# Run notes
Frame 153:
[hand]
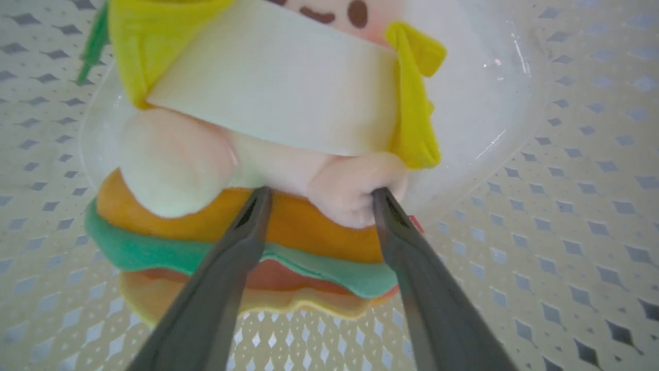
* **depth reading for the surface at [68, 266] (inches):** 5
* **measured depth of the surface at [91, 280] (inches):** 6
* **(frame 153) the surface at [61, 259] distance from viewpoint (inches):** 5
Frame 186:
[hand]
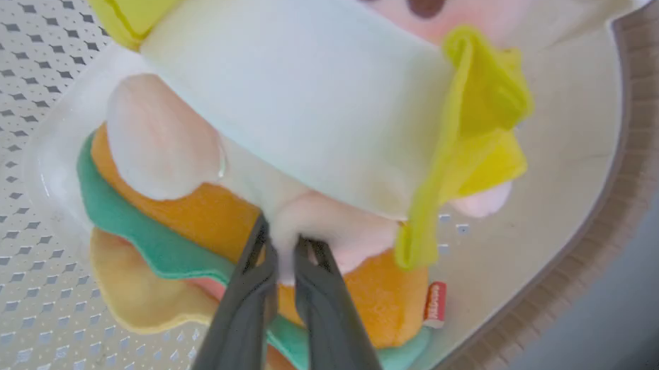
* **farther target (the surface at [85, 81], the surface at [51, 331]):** surface at [85, 81]
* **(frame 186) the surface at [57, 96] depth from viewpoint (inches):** 9
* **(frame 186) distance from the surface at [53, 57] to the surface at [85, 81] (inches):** 1
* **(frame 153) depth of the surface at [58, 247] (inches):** 5
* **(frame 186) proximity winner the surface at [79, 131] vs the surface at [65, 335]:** surface at [65, 335]
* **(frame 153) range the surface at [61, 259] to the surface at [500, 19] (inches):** 11
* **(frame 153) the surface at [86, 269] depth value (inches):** 6
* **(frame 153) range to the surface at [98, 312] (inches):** 5
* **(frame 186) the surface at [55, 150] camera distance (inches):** 9
